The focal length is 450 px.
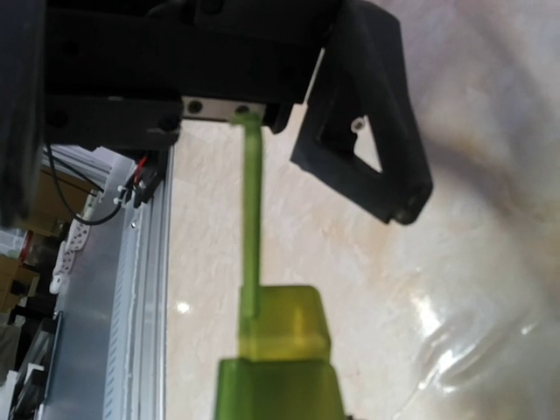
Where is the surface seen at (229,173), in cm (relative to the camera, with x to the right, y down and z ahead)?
(-3.5, -2.8, 33.4)

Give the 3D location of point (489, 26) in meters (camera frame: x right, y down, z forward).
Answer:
(0.087, -0.075, 0.164)

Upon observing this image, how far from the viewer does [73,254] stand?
832 millimetres

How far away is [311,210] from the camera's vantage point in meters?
0.224

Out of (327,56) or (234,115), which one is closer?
(327,56)

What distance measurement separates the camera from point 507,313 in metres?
0.120

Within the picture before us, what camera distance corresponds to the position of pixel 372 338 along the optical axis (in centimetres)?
16.0

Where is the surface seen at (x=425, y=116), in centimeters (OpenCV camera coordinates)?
(6.3, -3.9, 17.9)

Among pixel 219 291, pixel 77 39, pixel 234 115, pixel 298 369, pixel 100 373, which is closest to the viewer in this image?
pixel 298 369

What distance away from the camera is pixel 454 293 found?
0.138m

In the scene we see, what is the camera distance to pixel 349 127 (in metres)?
0.166

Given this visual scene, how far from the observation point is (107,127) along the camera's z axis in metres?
0.150

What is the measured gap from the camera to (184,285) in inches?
12.97

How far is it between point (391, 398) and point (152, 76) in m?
0.139

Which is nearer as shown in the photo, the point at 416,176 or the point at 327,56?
the point at 416,176

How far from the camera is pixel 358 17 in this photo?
14.0 centimetres

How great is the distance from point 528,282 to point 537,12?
0.334ft

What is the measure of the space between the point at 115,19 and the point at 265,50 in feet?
0.177

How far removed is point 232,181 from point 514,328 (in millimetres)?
236

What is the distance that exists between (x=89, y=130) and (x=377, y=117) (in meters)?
0.097

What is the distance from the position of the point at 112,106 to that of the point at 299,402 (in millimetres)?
114

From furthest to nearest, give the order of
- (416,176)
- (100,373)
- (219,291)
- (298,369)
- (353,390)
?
(100,373), (219,291), (353,390), (416,176), (298,369)

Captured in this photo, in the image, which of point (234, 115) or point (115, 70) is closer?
point (115, 70)
